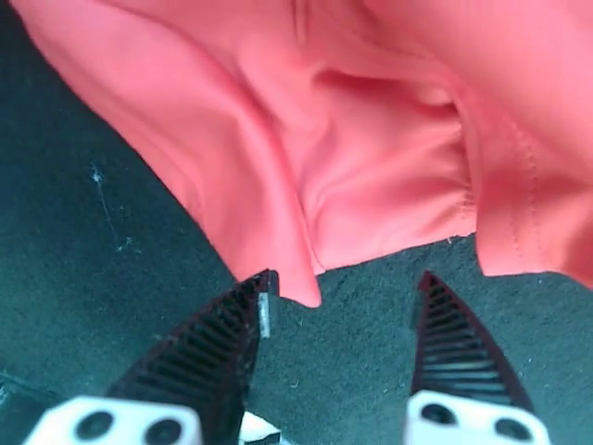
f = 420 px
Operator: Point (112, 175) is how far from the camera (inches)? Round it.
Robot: 6 inches
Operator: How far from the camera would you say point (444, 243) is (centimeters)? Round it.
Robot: 17 centimeters
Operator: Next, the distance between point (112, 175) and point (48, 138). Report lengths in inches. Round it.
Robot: 1 inch
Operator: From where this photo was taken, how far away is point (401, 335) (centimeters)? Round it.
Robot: 20 centimeters
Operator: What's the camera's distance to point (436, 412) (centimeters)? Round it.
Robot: 8 centimeters
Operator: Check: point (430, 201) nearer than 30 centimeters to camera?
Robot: yep
